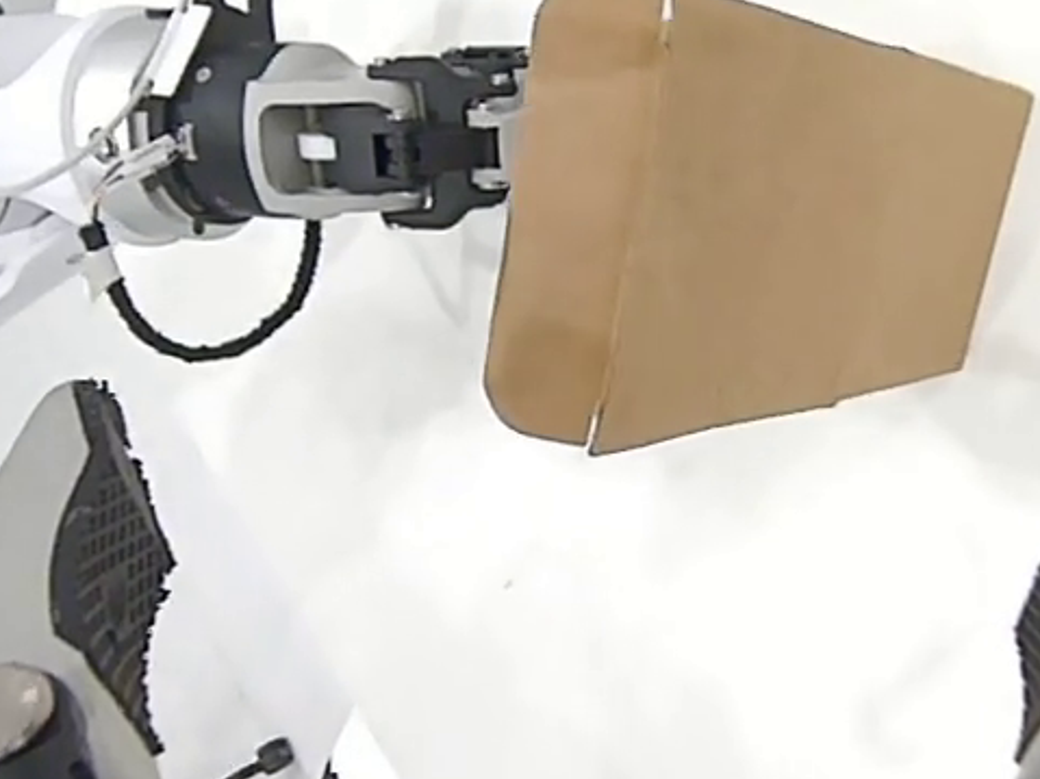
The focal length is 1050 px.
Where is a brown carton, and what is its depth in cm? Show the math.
Pixel: (754, 218)
Edge pixels: (686, 433), (795, 20)
Size in pixels = √((795 - 686)² + (433 - 20)²) = 427 px
True size ≈ 7.7 cm
Depth = focal length × true size / size in pixels = 1050 × 7.7 / 427 = 18.9 cm
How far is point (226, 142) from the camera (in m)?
0.306
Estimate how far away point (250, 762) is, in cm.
185.6
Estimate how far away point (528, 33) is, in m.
0.400
